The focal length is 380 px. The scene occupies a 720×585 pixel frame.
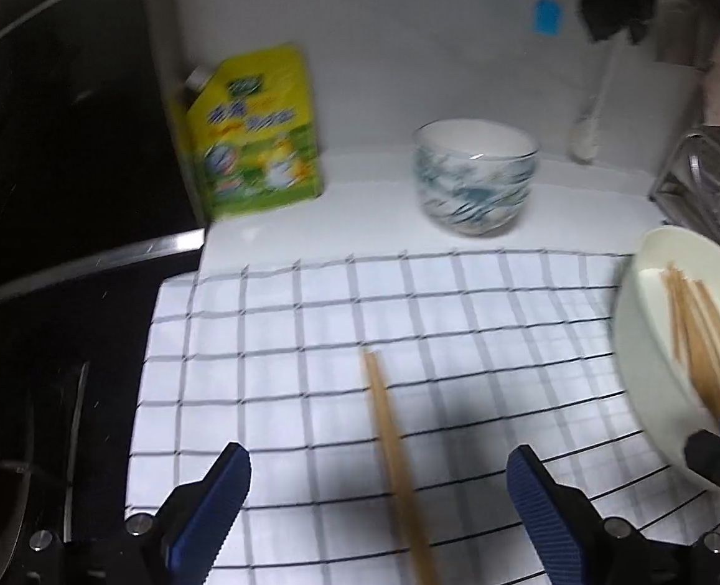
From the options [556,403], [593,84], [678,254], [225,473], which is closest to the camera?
[225,473]

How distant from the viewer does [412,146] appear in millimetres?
435

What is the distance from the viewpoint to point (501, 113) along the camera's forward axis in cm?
41.1

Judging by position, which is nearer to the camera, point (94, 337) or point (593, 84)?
point (94, 337)

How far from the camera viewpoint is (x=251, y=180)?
0.392 meters

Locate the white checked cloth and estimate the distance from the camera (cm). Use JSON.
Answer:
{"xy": [287, 335], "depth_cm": 29.9}

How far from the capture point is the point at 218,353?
0.284 m

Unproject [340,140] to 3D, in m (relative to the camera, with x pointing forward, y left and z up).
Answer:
(0.421, 0.024, 0.178)

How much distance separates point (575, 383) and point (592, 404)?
2.3 cm

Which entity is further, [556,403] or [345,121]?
[345,121]

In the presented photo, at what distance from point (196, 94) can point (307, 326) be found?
0.269m

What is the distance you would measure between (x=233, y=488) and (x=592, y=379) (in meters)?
0.301

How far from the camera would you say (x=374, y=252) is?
13.77 inches

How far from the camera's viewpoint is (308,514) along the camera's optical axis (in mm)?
211

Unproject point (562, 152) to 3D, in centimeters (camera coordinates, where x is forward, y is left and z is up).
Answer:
(45.6, -27.7, 20.7)

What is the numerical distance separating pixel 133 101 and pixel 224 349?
0.235 m

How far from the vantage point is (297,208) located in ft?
1.377

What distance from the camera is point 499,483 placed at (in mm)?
224
